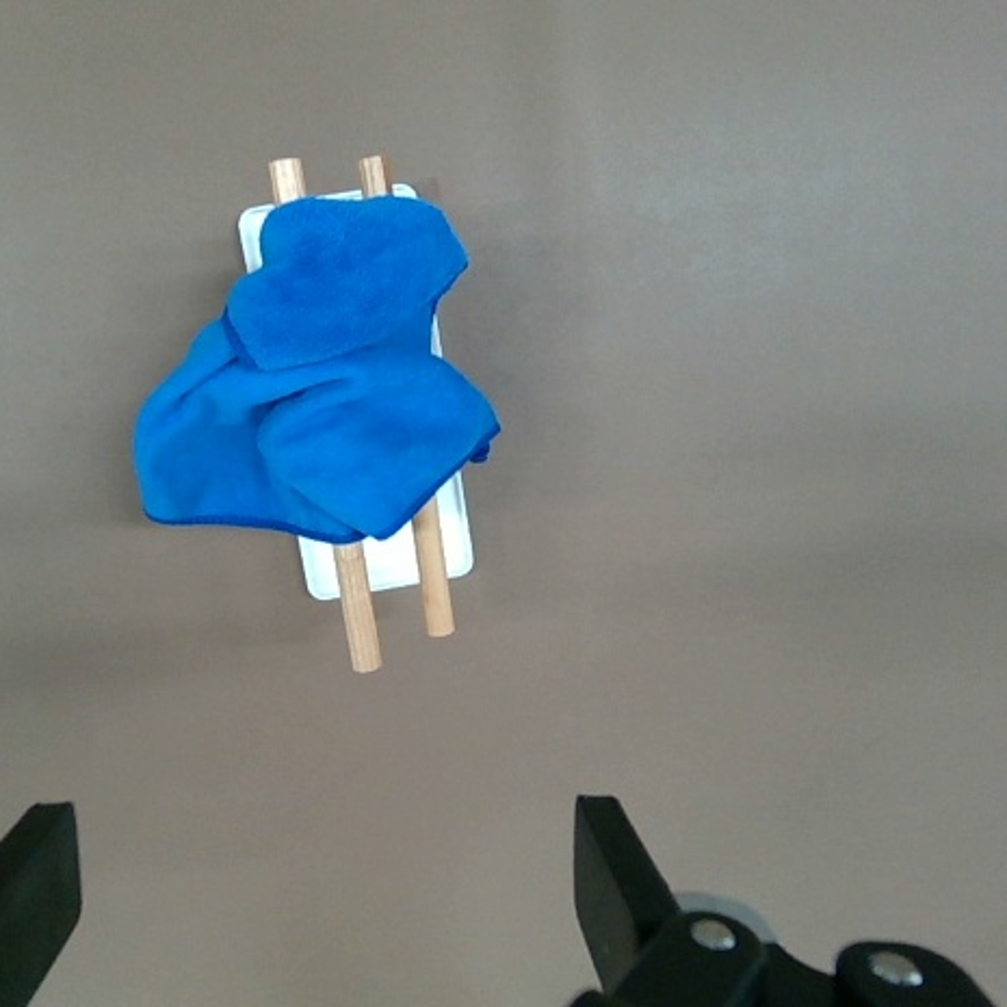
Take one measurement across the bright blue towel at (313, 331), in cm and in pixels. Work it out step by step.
Physical size ≈ 15.2 cm
Opposite edges: (310, 199), (319, 537)
Size in the image = √((319 − 310)² + (537 − 199)²) = 338 px
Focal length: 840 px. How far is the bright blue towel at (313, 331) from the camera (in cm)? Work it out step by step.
Distance = focal length × physical size / size in the image = 840 × 15.2 / 338 = 37.8 cm
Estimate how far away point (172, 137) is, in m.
0.480
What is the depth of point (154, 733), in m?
0.541
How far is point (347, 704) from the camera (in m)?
0.546
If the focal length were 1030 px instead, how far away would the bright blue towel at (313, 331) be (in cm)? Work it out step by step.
Distance = focal length × physical size / size in the image = 1030 × 15.2 / 338 = 46.3 cm
